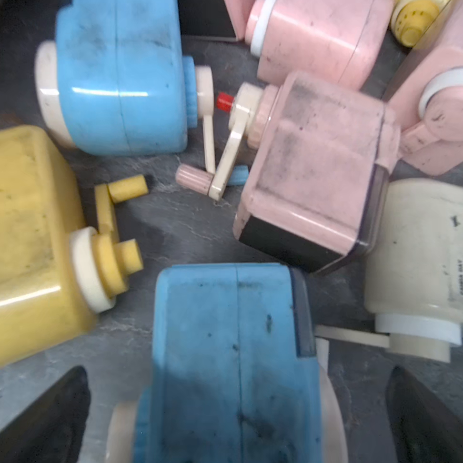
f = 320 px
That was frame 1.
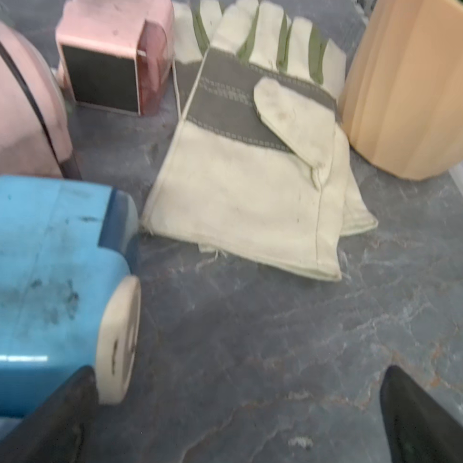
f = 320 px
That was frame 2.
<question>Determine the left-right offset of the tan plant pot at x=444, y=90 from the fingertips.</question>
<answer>5.0in to the right</answer>
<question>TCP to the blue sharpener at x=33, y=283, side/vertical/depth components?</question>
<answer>2.8in to the left / 0.6in up / 1.1in forward</answer>
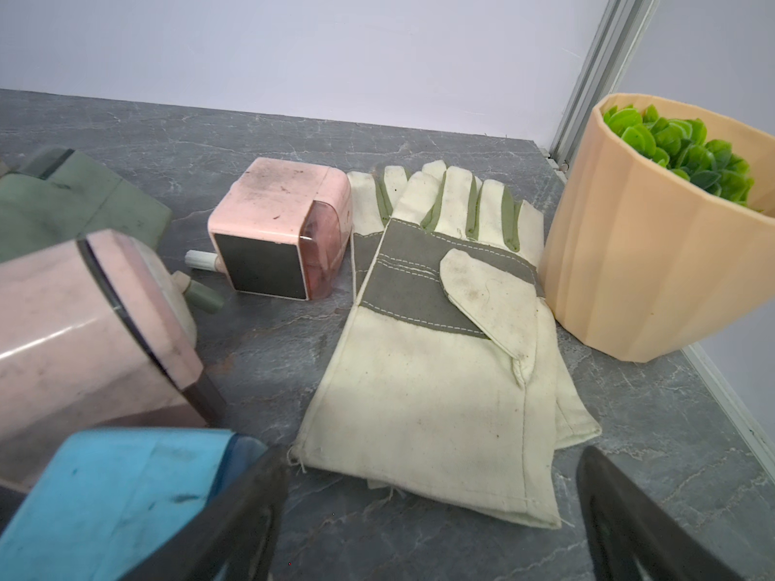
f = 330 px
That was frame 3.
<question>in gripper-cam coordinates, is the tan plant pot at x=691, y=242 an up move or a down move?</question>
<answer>up</answer>
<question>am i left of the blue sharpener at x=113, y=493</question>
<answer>nope</answer>
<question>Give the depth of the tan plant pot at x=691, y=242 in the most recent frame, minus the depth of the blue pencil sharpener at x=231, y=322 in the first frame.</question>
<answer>1.8in</answer>
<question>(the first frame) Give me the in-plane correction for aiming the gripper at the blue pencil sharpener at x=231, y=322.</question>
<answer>0.1in to the left / 0.4in up</answer>
